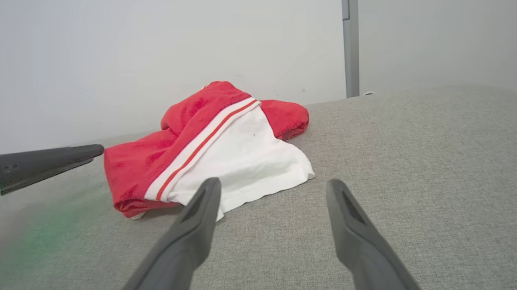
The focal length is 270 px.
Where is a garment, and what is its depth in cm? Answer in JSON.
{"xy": [216, 140], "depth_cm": 27.4}
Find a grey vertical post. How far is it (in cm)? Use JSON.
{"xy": [351, 40], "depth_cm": 59.9}
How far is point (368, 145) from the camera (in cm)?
30.1
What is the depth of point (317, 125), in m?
0.363
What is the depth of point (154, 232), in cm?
24.8
